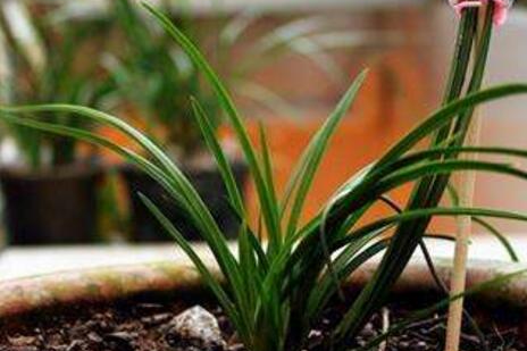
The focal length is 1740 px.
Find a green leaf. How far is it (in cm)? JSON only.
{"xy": [316, 157], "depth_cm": 91.2}
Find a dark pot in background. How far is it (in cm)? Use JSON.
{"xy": [170, 208], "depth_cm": 218.1}
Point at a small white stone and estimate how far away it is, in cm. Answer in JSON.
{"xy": [198, 326], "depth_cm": 96.1}
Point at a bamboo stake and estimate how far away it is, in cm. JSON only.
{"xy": [460, 245], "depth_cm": 88.8}
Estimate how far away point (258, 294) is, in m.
0.89
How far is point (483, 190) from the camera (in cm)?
261.9
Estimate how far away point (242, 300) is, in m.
0.90
